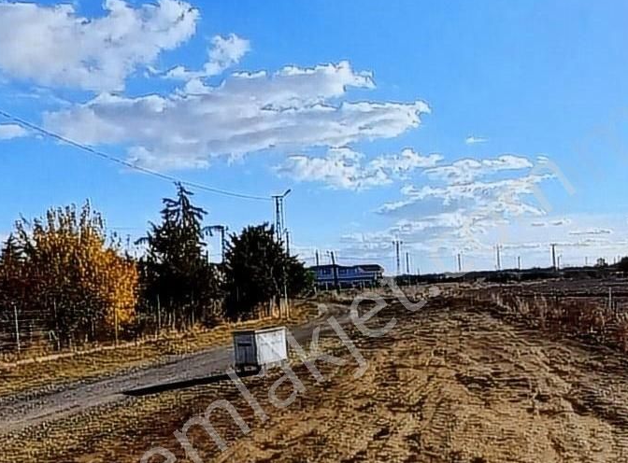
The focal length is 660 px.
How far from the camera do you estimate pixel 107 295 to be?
876 inches

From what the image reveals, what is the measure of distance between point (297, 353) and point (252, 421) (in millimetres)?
7743

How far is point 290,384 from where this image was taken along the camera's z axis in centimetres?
1181

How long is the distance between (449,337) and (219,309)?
13.7m

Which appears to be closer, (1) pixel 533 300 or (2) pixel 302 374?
(2) pixel 302 374

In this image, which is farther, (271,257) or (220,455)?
(271,257)

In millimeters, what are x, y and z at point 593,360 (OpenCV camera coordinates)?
(5639, 2619, 12648)

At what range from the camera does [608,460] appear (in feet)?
20.0

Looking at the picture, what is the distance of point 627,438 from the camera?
6862 millimetres

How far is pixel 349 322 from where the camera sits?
2733cm

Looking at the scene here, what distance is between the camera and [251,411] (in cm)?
955

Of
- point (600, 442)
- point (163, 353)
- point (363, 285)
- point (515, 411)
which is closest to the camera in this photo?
point (600, 442)

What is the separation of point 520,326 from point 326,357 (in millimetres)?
8653

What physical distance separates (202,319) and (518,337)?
14645mm

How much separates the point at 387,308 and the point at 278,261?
293 inches

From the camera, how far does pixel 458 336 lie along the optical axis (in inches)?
736

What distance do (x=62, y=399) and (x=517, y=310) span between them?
20112 mm

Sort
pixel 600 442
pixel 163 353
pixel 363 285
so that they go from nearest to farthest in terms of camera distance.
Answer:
pixel 600 442 → pixel 163 353 → pixel 363 285

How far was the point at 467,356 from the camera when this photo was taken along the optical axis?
1418 cm

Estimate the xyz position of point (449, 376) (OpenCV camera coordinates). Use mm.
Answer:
(2465, 2649, 11508)

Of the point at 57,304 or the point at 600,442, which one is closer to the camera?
the point at 600,442

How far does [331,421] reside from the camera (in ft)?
27.9

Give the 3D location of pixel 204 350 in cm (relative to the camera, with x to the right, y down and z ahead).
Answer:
(-314, 357, 1926)
